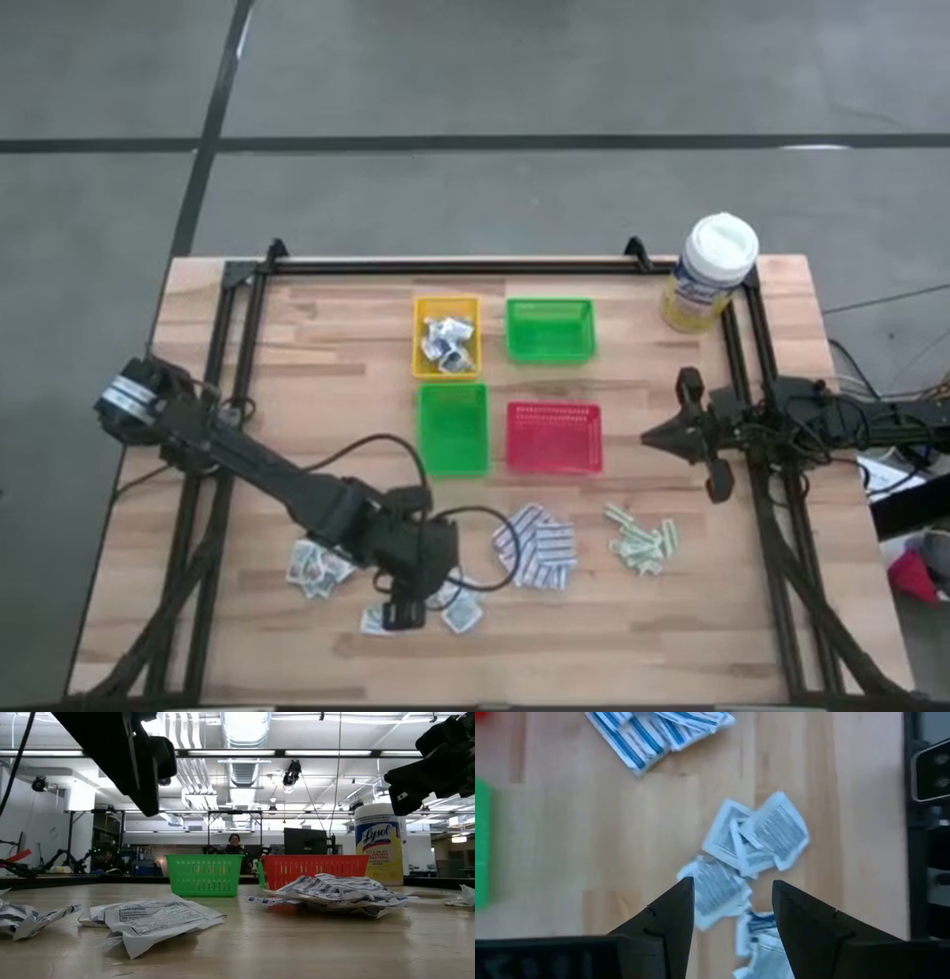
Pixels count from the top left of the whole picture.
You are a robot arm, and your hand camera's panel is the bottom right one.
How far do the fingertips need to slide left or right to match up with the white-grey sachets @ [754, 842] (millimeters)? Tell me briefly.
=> Something like 20 mm right.
